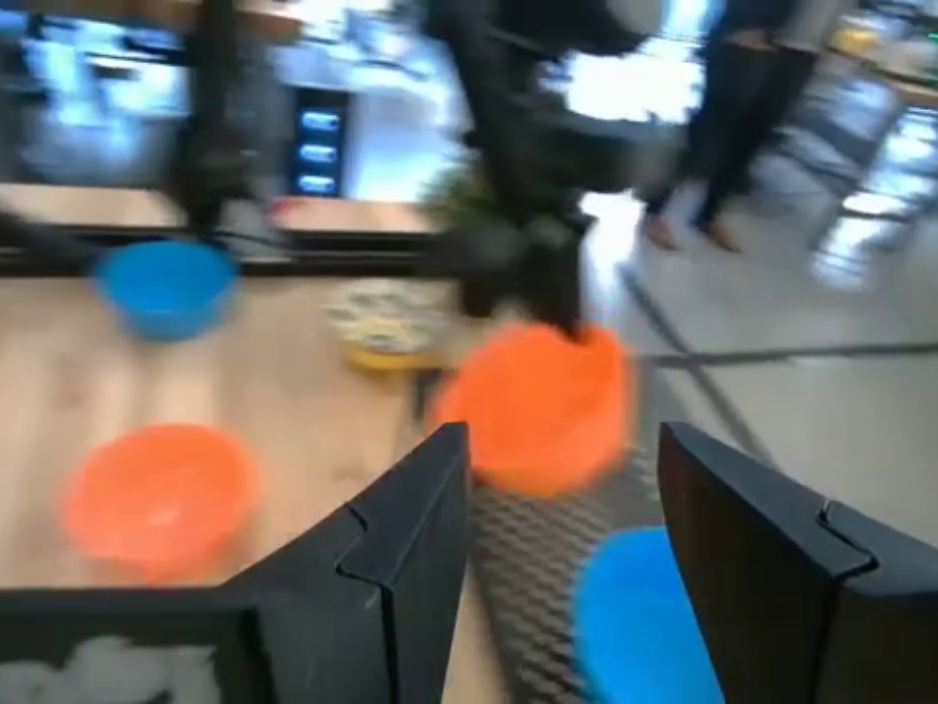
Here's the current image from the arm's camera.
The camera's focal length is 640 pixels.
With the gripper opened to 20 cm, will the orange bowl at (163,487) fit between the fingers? Yes
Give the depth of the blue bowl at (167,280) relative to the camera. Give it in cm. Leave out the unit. 66
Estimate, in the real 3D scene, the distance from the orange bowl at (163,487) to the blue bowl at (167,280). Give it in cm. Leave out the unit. 26
